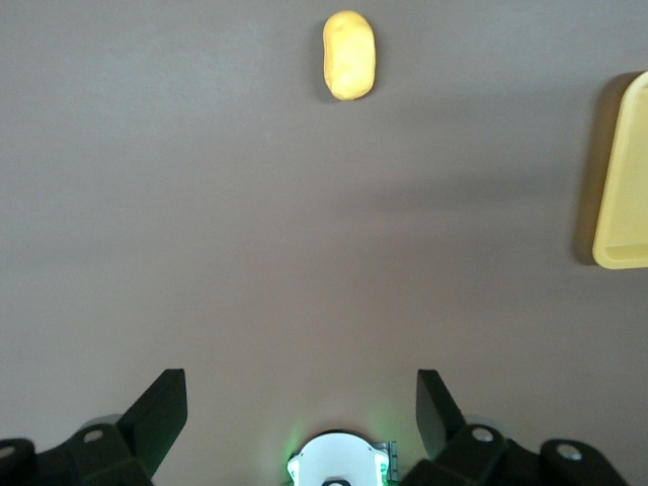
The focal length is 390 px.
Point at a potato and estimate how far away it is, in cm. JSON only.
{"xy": [349, 48], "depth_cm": 42.5}
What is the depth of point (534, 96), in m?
0.48
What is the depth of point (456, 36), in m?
0.46
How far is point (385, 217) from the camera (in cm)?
54.1
